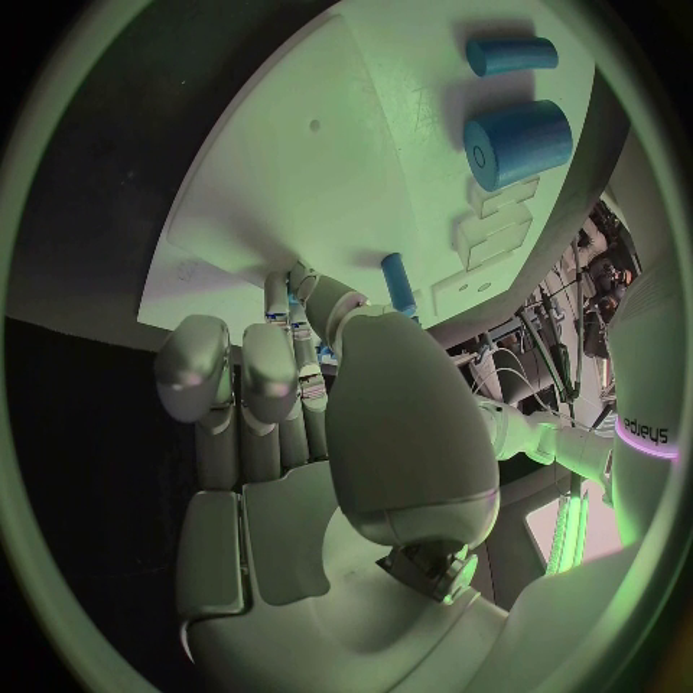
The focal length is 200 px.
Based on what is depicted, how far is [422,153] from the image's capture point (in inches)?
3.23

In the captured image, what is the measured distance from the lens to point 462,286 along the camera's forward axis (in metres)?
0.221

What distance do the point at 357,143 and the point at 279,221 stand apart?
2.01 inches

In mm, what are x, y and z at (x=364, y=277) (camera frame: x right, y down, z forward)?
(19, -45, 157)

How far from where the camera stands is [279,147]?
0.063 meters

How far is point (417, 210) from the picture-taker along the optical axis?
11.7 cm

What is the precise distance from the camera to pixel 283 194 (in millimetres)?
82

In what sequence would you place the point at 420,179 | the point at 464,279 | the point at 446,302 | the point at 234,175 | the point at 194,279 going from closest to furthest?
the point at 234,175, the point at 420,179, the point at 194,279, the point at 464,279, the point at 446,302

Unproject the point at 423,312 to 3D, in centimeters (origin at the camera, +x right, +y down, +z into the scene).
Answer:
(12.2, -4.0, 27.4)

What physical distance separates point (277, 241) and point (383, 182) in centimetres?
6.5

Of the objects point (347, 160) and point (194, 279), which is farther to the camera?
point (194, 279)

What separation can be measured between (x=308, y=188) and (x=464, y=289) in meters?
0.233

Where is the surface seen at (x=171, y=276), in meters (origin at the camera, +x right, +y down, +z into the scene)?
(-0.132, -0.043, 0.113)

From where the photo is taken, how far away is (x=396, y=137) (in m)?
0.074

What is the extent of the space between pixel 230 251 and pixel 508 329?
1.587 metres

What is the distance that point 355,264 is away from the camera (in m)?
0.142

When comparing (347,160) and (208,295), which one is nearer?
(347,160)

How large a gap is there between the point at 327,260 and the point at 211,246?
0.074 metres

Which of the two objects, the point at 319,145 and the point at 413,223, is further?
the point at 413,223

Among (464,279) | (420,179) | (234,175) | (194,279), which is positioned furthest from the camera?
(464,279)

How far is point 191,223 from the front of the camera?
0.075 metres

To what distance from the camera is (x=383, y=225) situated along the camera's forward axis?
115 millimetres

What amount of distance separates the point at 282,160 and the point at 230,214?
34mm
